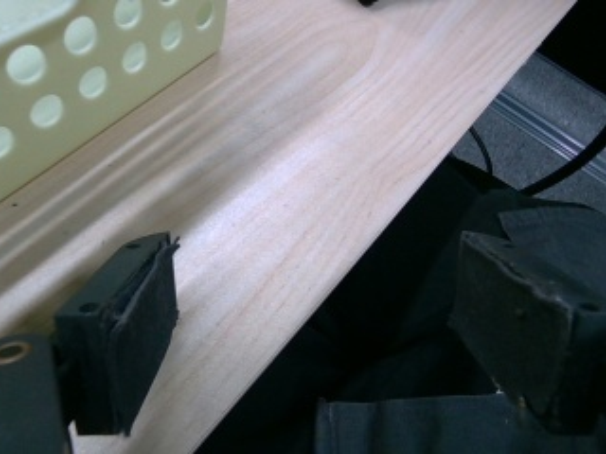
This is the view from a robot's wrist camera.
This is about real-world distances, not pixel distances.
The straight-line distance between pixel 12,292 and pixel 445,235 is 241 mm.
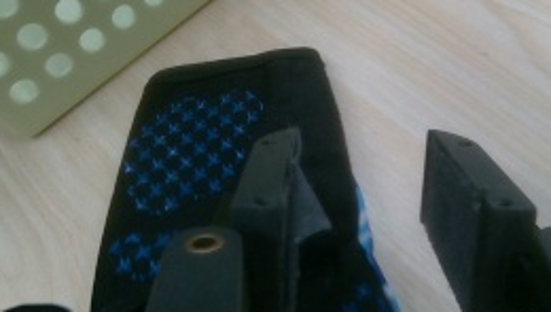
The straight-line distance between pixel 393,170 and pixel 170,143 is 78 mm.
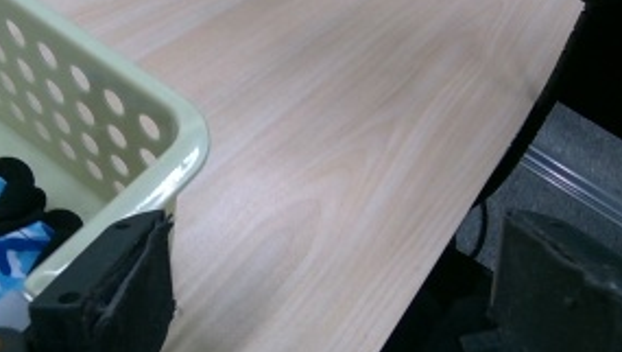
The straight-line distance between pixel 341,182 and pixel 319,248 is 42 mm.
